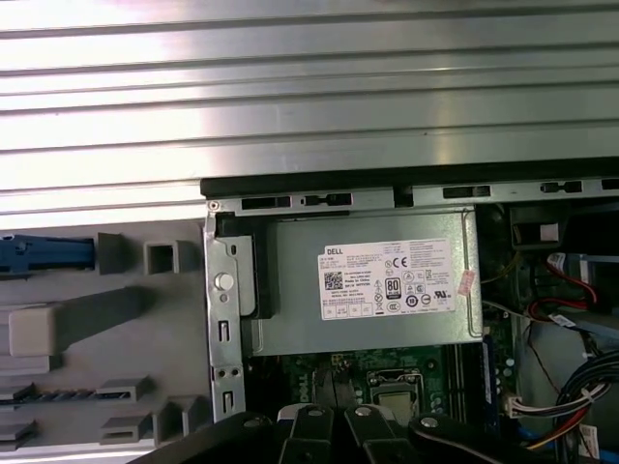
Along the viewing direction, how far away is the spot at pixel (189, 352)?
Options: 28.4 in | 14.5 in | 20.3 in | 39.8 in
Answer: 14.5 in
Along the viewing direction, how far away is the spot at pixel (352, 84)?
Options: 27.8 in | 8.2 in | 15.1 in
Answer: 15.1 in
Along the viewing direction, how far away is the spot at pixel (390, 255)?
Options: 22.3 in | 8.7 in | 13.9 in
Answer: 8.7 in
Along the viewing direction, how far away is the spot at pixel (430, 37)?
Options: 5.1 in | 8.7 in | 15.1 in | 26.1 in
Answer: 15.1 in
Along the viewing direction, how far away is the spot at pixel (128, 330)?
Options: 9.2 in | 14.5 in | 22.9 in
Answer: 14.5 in
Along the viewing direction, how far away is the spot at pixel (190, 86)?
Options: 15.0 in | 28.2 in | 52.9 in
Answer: 15.0 in
